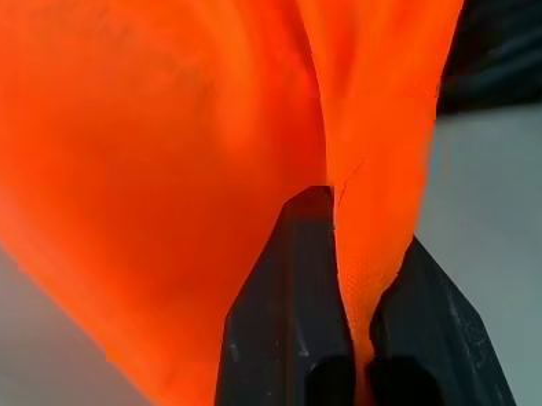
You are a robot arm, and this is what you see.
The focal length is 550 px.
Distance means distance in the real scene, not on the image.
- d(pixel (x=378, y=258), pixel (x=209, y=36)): 66 mm
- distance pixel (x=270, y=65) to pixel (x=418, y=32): 29 mm
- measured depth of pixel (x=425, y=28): 94 mm
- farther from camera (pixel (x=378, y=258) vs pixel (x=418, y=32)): pixel (x=418, y=32)
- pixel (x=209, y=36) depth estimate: 112 mm
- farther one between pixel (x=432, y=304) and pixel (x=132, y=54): pixel (x=132, y=54)
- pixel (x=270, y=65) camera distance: 105 mm
